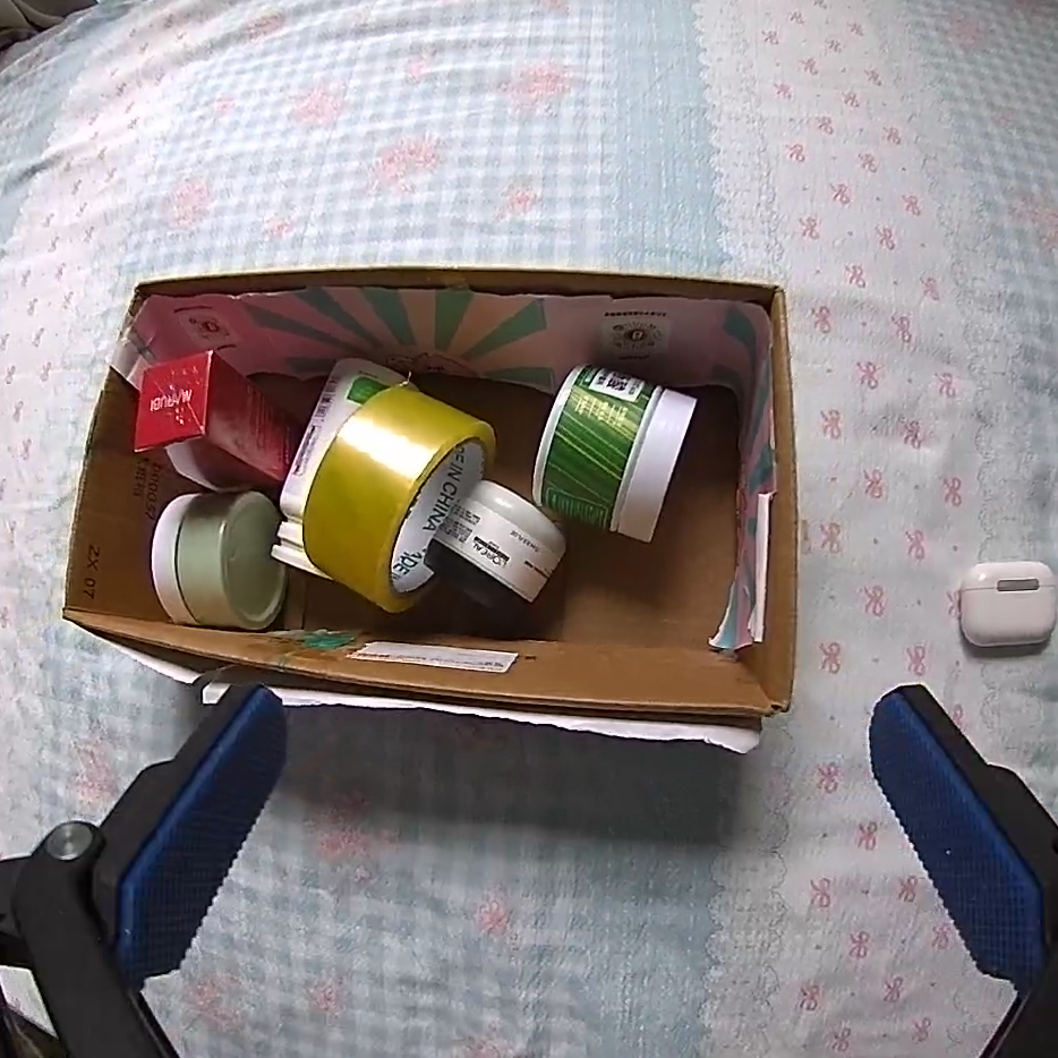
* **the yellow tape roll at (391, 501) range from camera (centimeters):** 26
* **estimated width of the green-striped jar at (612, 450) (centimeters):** 6
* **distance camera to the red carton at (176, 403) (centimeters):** 27
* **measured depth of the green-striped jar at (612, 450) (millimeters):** 284
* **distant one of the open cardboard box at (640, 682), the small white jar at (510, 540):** small white jar
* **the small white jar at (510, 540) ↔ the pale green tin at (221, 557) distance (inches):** 5
